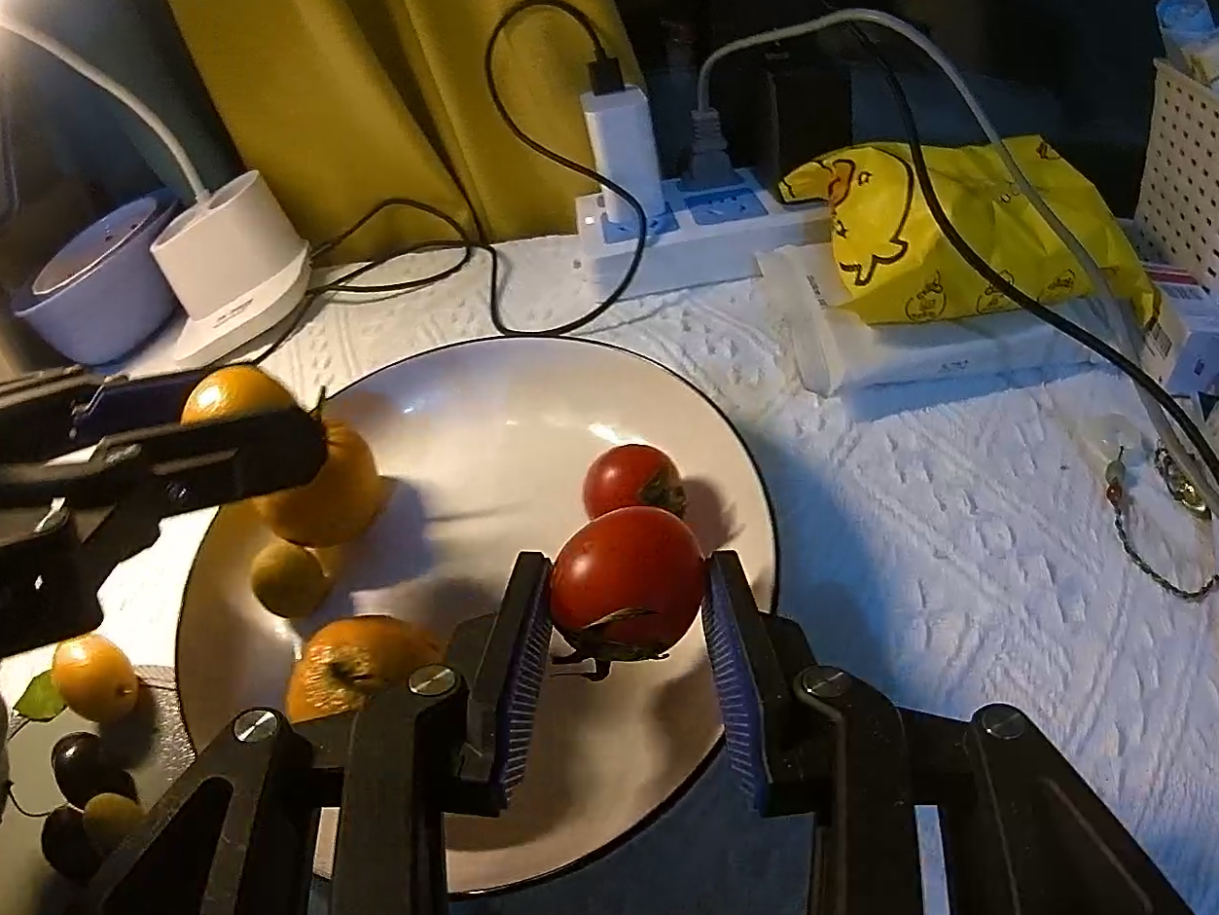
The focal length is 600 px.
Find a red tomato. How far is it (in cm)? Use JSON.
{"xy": [635, 474], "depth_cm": 15.5}
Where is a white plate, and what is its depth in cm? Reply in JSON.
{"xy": [489, 435], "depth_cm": 20.4}
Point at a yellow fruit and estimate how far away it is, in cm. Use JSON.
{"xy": [349, 659], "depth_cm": 11.4}
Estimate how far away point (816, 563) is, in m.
0.16
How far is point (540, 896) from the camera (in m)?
0.10
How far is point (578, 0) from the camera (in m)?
0.22
